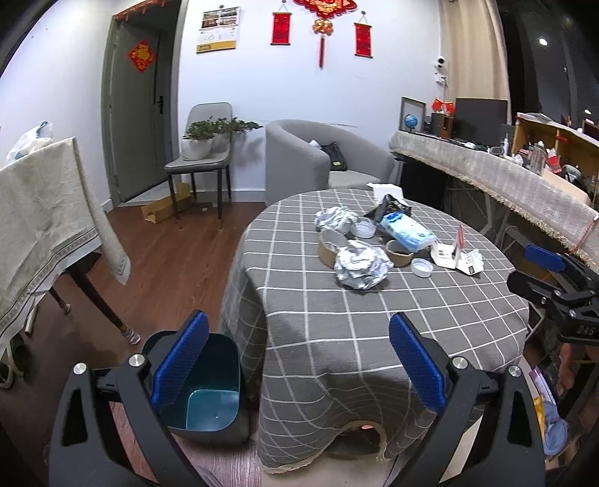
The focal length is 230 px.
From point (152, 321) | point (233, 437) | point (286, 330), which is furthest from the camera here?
point (152, 321)

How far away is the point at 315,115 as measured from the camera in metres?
1.53

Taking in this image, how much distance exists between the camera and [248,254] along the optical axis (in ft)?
0.95

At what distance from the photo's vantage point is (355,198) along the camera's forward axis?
49.9 cm

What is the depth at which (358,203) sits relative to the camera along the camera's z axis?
471 mm

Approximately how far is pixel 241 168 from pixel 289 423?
5.831ft

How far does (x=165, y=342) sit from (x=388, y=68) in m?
2.06

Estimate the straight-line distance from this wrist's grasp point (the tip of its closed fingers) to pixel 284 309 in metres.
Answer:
0.09

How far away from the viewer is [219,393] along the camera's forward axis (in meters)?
0.56

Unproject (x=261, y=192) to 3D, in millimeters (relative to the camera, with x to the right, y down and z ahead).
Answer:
(-292, -450, 1813)

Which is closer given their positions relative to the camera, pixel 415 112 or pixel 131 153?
pixel 415 112

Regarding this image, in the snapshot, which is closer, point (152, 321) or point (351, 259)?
point (351, 259)

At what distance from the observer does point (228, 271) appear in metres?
1.08

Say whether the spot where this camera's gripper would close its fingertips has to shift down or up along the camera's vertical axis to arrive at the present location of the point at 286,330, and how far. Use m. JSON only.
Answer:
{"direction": "down", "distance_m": 0.040}

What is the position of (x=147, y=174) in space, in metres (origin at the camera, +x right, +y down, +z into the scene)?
(-1.727, -0.852, 2.127)

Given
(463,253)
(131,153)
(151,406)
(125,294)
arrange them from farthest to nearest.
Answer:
(131,153), (125,294), (463,253), (151,406)

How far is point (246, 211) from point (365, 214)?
1.36 metres

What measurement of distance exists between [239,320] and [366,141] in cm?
145.7

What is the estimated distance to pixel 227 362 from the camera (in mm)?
508

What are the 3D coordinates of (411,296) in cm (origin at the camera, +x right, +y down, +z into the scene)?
(12.9, 5.4, 23.5)

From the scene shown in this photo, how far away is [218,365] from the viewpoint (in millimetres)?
519

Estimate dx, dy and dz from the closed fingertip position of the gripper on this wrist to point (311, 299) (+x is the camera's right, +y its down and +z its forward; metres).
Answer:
(0.014, 0.017, 0.097)

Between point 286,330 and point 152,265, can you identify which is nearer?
point 286,330

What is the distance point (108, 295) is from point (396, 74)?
243.2cm

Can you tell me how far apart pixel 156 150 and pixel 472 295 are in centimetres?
296.6

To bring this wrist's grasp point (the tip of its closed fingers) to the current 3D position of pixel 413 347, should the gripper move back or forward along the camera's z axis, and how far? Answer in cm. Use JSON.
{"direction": "back", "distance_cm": 4.8}

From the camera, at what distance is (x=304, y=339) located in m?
0.19
